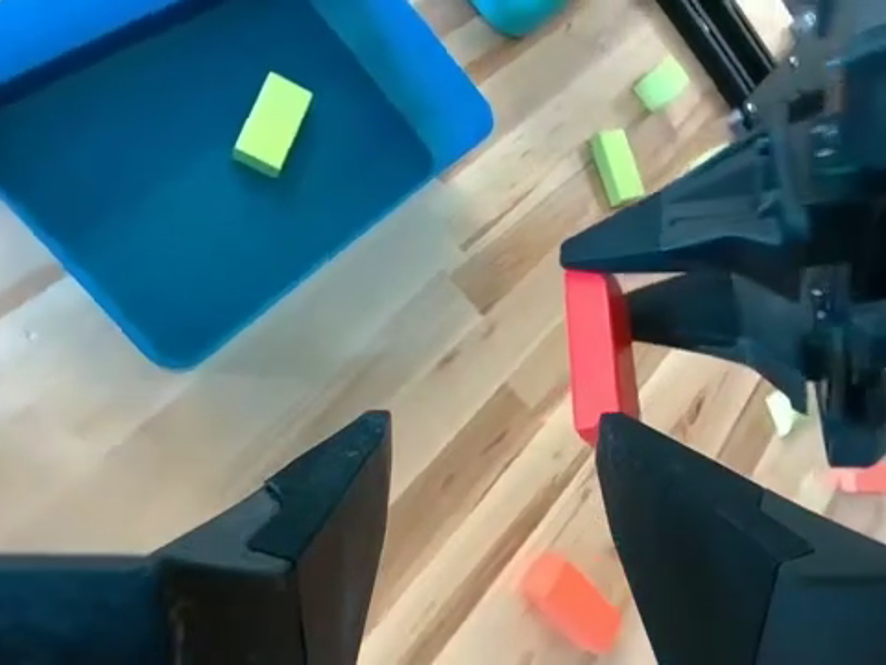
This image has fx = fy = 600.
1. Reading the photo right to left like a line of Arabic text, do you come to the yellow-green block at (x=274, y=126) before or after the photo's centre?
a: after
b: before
a
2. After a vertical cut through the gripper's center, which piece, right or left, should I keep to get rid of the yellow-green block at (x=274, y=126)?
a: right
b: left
a
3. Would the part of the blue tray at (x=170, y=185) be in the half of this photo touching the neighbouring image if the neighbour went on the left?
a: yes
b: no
a
